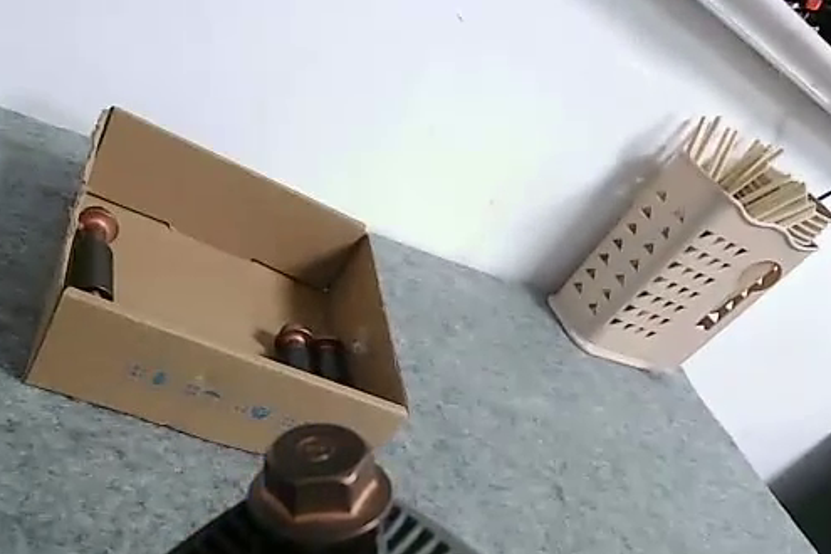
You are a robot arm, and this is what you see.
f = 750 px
Q1. Find the true width of the perforated basket. [mm]
A1. About 151 millimetres

Q2. Estimate how far from the lens the copper bolt at x=319, y=492 is. [mm]
A2. About 111 millimetres

Q3. quick check: the box at x=225, y=257 or the perforated basket closer to cam?
A3. The box

